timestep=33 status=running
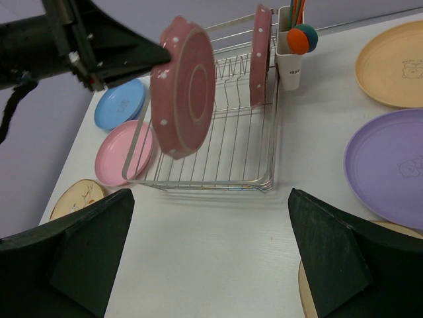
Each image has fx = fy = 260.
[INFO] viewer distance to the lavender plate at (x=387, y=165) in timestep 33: 421 mm
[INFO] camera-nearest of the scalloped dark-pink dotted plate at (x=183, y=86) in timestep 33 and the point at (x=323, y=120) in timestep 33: the scalloped dark-pink dotted plate at (x=183, y=86) in timestep 33
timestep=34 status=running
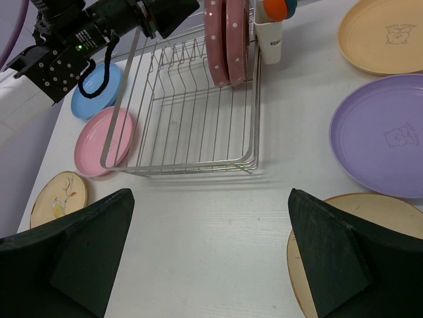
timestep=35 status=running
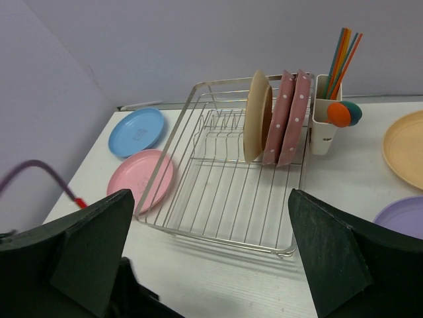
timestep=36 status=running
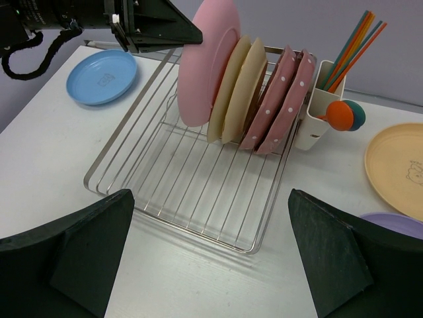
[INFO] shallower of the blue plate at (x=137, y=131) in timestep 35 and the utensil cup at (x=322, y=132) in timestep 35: the utensil cup
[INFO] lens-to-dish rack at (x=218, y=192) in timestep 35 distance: 599 mm
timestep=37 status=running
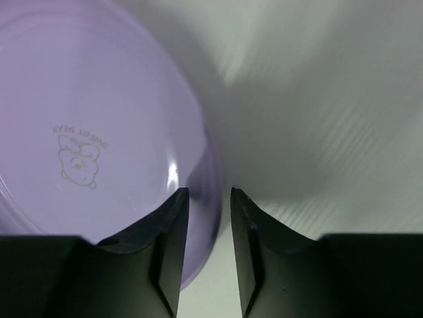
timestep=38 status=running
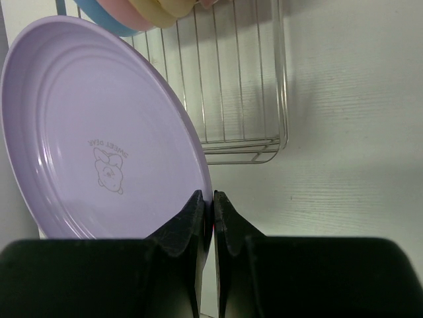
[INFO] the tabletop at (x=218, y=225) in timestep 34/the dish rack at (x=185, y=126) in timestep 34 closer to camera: the tabletop
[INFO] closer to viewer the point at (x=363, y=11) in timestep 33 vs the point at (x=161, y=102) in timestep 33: the point at (x=161, y=102) in timestep 33
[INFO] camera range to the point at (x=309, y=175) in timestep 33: 474 mm
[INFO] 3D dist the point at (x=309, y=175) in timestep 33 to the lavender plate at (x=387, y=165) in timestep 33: 121 mm
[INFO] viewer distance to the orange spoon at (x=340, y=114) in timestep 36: 328 mm
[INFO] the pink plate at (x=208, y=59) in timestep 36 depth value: 329 mm
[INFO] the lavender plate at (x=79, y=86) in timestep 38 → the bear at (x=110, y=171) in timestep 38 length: 64 mm
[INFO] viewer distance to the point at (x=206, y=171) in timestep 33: 578 mm
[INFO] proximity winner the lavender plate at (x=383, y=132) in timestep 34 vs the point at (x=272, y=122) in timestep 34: the lavender plate at (x=383, y=132) in timestep 34
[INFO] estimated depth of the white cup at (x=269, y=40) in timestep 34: 435 mm
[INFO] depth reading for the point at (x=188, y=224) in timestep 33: 542 mm
